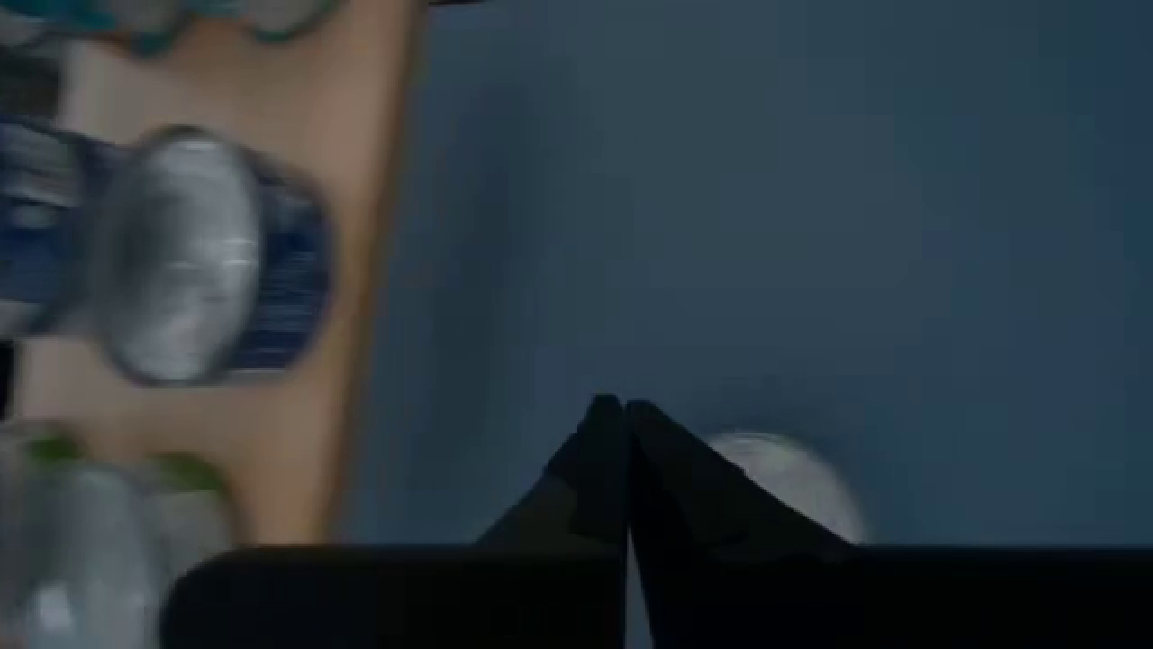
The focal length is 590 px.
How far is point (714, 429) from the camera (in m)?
0.29
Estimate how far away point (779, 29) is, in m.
0.29
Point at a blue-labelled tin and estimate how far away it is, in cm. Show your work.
Pixel: (213, 231)
Endpoints: (211, 134), (211, 383)
Size in pixels = 383 - 134 = 249 px
Real size ≈ 7.8 cm
Distance from the camera = focal length · real size / size in pixels = 590 · 7.8 / 249 = 18.5 cm
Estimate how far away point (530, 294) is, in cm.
33.5
